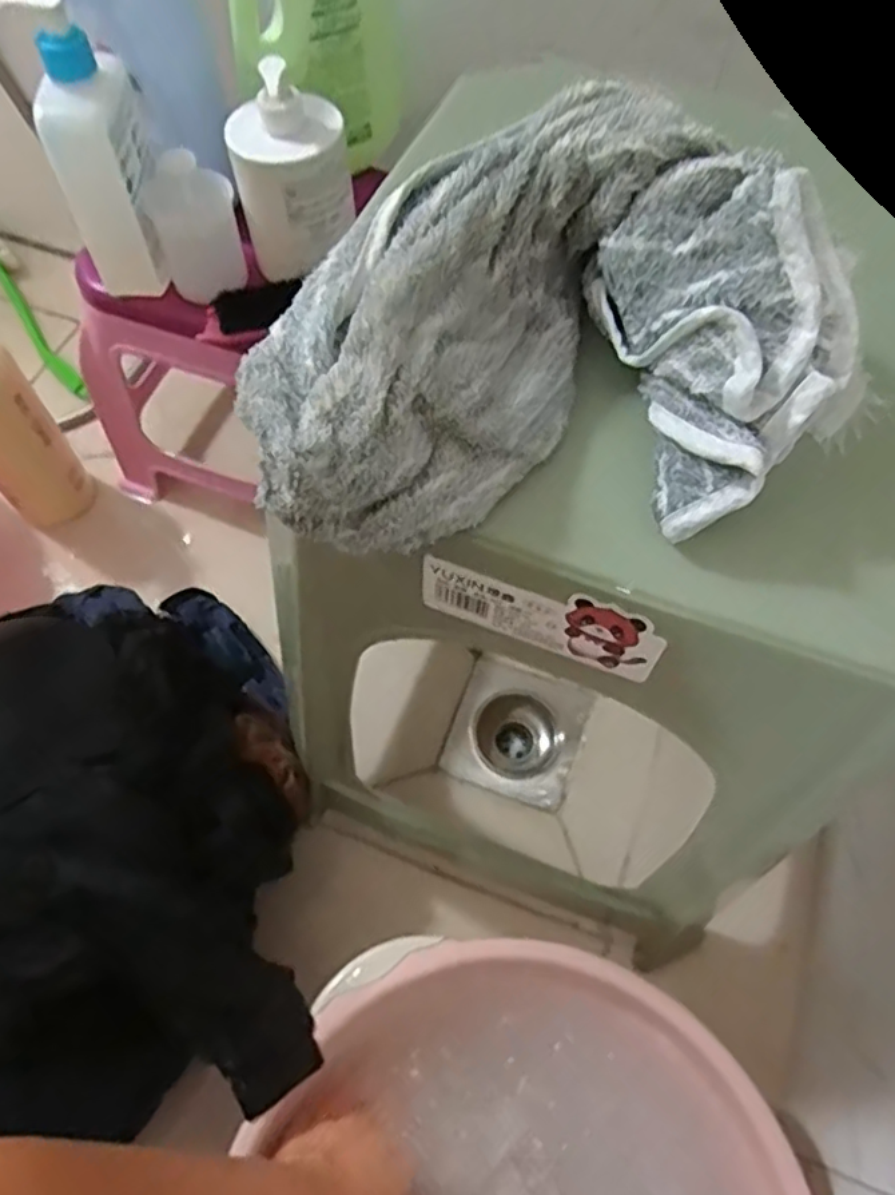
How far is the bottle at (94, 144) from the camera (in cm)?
54.2
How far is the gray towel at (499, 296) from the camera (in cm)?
25.2
